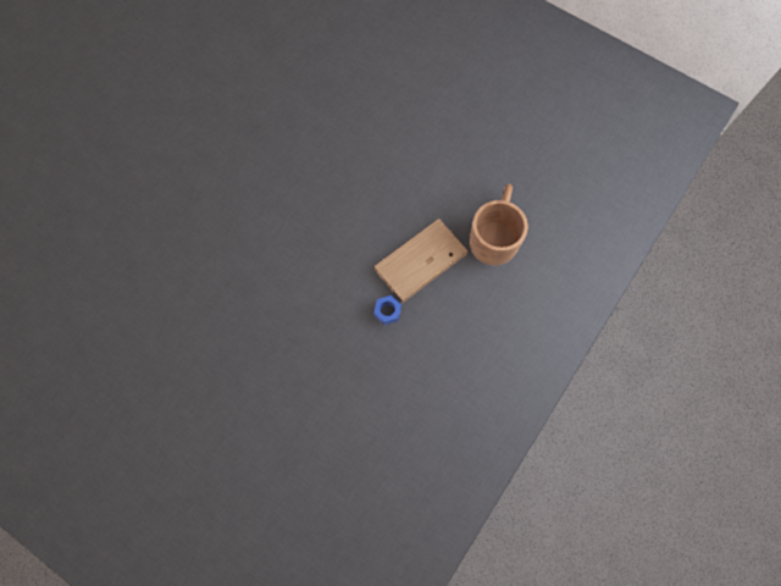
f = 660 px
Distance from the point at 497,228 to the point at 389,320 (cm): 20.0 cm
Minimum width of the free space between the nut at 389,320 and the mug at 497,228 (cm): 12.5 cm
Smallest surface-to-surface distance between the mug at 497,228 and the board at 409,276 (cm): 0.8 cm
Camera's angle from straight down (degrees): 18°
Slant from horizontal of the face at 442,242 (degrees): 0°
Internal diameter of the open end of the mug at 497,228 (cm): 6.2 cm
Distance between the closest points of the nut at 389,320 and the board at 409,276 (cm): 0.6 cm
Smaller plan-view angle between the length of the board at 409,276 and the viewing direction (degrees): 53°
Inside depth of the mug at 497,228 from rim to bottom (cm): 5.6 cm
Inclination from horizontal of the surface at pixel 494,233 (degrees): 0°
